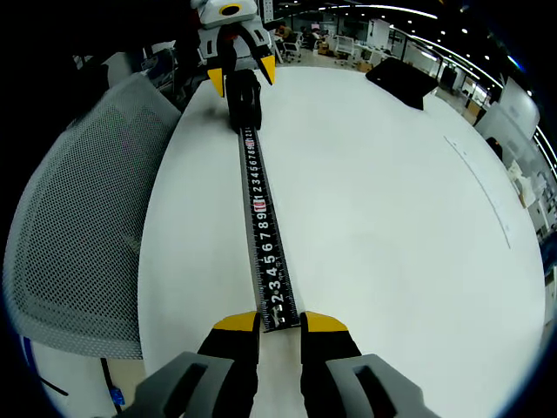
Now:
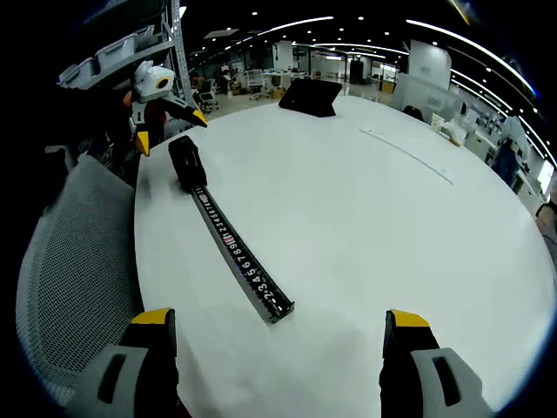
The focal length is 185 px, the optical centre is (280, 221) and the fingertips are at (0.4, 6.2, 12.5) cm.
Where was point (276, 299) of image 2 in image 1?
[284, 307]
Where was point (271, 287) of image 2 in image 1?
[284, 290]
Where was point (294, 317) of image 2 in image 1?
[294, 337]
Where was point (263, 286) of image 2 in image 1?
[276, 283]
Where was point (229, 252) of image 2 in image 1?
[253, 222]
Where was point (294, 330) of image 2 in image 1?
[289, 353]
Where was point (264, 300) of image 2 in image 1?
[268, 303]
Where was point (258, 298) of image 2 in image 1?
[263, 297]
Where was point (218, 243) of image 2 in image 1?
[245, 205]
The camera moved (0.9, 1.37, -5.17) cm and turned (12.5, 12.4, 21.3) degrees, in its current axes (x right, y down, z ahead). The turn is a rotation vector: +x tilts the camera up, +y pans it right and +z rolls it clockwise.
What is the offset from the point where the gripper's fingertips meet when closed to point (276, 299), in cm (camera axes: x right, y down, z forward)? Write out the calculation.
Match in image 1: (284, 307)
Lens distortion: small
With the camera's turn undone = (284, 307) rotated by (-12.5, -12.4, -21.3) degrees = (286, 361)
Disparity in y = 361 - 299 = 62 px
Pixels from centre = 361 - 221 = 140 px
Depth = (focal length * move down - pixels from centre * move ahead) / disparity = (185 * 1.37 - 140 * (-5.17)) / 62 = (253.45 - (-723.8)) / 62 = 977.25 / 62 = 15.8 cm
Right of the camera ≈ -0.4 cm
Down from the camera ≈ 7.1 cm
From the fingertips = (right, down, depth) - fingertips = (-0.4, 7.1, 15.8) - (0.4, 6.2, 12.5) = (-0.8, 0.9, 3.3) cm
Between the fingers? no
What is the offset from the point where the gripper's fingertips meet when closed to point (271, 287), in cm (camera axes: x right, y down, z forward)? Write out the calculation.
Match in image 1: (284, 290)
Lens distortion: small
With the camera's turn undone = (284, 290) rotated by (-12.5, -12.4, -21.3) degrees = (279, 341)
Disparity in y = 341 - 287 = 54 px
Pixels from centre = 341 - 221 = 120 px
Depth = (focal length * move down - pixels from centre * move ahead) / disparity = (185 * 1.37 - 120 * (-5.17)) / 54 = (253.45 - (-620.4)) / 54 = 873.85 / 54 = 16.2 cm
Right of the camera ≈ -0.9 cm
Down from the camera ≈ 6.1 cm
From the fingertips = (right, down, depth) - fingertips = (-0.9, 6.1, 16.2) - (0.4, 6.2, 12.5) = (-1.3, -0.1, 3.7) cm
Between the fingers? no
